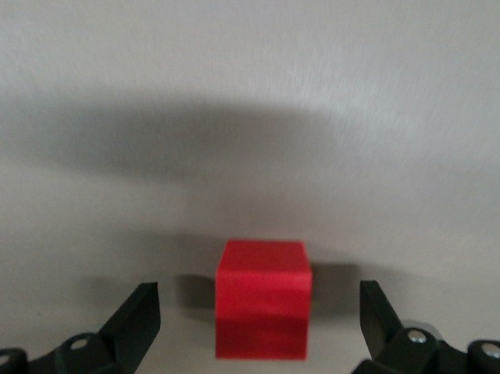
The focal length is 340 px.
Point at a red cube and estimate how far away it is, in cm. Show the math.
Location: (263, 281)
Endpoints: (215, 299), (310, 300)
Size in the image = √((310 − 215)² + (300 − 299)²) = 95 px
True size ≈ 3.5 cm
Distance = focal length × true size / size in the image = 340 × 3.5 / 95 = 12.5 cm
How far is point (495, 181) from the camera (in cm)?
15.3
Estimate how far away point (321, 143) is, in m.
0.148
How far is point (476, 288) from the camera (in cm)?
16.0
